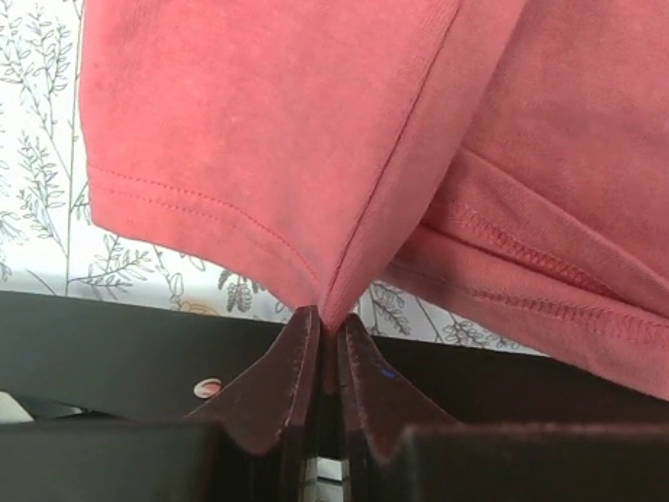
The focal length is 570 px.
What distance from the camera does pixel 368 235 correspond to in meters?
0.123

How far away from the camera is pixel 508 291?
140 millimetres

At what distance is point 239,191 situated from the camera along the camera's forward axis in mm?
144

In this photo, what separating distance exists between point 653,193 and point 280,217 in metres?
0.086

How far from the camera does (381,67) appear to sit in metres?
0.115

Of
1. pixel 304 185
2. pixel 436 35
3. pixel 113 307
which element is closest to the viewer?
pixel 436 35

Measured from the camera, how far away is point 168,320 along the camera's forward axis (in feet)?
0.651

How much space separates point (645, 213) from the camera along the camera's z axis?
0.129m

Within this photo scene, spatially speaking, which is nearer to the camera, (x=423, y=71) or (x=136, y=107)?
(x=423, y=71)

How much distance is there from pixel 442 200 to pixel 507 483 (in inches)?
4.53

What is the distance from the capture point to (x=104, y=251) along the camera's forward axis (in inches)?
9.08

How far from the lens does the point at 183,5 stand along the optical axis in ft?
0.455

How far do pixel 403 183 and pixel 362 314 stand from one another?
9.0 cm

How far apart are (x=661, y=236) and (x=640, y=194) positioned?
0.011 m

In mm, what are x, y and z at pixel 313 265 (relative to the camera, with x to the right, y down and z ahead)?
(-5, 3, 135)

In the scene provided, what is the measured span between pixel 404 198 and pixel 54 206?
16.6 centimetres

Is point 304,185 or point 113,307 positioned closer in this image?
point 304,185

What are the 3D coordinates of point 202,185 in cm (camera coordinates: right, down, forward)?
(-3.5, -1.7, 15.2)

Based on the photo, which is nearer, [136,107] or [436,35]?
[436,35]

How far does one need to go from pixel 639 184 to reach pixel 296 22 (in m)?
0.085

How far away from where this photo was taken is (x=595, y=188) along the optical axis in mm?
130

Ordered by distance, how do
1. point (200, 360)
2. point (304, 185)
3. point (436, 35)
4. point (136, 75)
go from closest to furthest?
point (436, 35), point (304, 185), point (136, 75), point (200, 360)

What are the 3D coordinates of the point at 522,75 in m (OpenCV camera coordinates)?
(0.040, -0.038, 0.122)
